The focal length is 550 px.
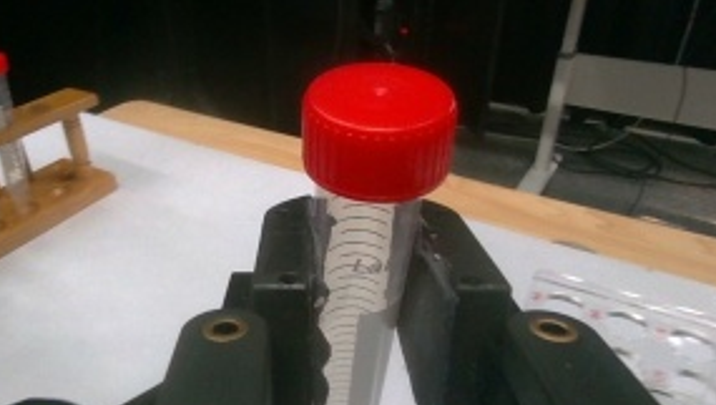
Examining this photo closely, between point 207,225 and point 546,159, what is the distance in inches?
57.87

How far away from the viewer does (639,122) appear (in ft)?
6.539

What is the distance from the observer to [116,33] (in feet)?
4.793

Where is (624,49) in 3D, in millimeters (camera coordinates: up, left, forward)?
(478, -825, 1803)

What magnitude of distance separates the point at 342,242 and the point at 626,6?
1952 millimetres

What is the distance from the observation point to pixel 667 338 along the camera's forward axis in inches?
9.07

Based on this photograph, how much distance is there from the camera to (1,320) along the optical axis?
0.315 metres

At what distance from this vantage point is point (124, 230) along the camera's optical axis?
0.404 metres

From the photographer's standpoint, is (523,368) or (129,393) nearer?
(523,368)

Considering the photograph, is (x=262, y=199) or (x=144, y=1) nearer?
(x=262, y=199)

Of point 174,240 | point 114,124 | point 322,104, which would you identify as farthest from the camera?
point 114,124

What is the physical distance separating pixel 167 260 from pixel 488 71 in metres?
1.409

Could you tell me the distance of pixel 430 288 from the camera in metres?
0.081

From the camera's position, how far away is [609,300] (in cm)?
24.8

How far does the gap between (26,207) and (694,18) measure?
6.044 feet

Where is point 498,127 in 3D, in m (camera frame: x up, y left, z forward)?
(0.280, -0.518, 2.108)

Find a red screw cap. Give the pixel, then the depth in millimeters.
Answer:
(380, 139), 57 millimeters

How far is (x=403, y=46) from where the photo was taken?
6.933ft
